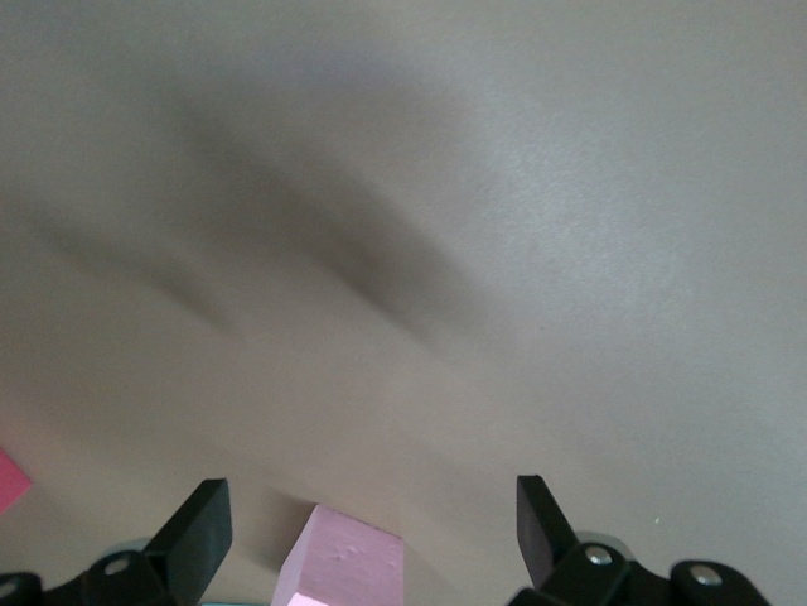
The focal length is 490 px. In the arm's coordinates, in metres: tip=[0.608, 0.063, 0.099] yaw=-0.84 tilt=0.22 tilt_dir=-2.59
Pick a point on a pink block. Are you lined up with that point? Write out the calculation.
Pink block: pixel (343, 562)
Where the gripper would land: (391, 354)
Gap right in the image ≈ -0.028 m
Gap up in the image ≈ -0.115 m
Image right, in the arm's axes = (cos(yaw), sin(yaw)) = (cos(-0.84), sin(-0.84)) = (0.667, -0.745)
Image up, in the arm's axes = (-sin(yaw), cos(yaw)) = (0.745, 0.667)
Move = gap right × image right + gap up × image up = -0.028 × (0.667, -0.745) + (-0.115) × (0.745, 0.667) = (-0.104, -0.056) m
Target = tip + move = (0.608, 0.063) + (-0.104, -0.056) = (0.504, 0.007) m
Distance to move = √((-0.104)² + (-0.056)²) = 0.118 m
Lined up (within 0.02 m)? 0.118 ≥ 0.02, so no
